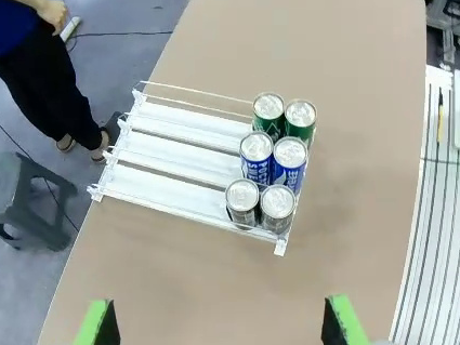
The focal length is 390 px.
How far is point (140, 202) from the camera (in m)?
0.72
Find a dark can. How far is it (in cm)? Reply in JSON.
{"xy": [278, 202], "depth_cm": 56.9}
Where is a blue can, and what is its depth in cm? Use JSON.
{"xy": [290, 154], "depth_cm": 57.7}
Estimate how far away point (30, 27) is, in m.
1.01
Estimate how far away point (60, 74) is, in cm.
122.0
